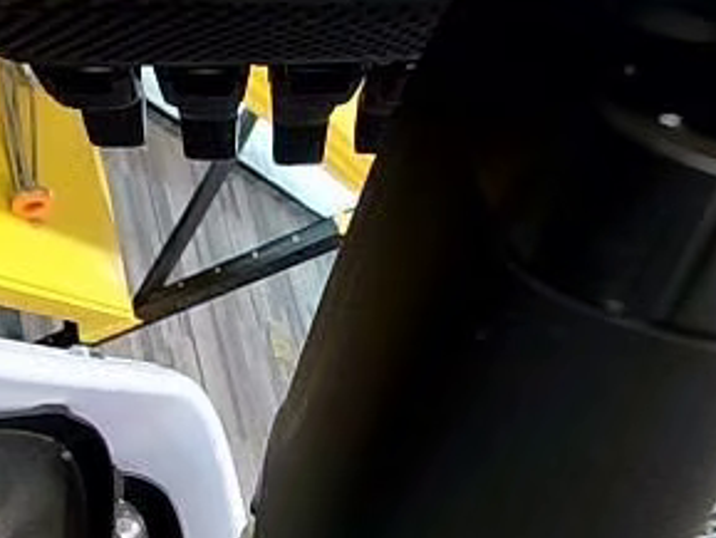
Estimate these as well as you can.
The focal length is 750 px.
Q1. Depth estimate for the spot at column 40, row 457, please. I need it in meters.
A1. Around 0.377 m.

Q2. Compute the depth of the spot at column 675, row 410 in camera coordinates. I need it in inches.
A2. About 2.5 in from the camera.

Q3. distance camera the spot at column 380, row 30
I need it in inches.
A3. Somewhere near 3.0 in.

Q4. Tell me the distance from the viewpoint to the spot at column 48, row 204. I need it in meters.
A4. About 0.786 m.

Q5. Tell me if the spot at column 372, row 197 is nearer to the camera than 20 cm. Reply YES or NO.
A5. YES

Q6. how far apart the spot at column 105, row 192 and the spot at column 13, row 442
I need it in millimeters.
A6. Somewhere around 601 mm.

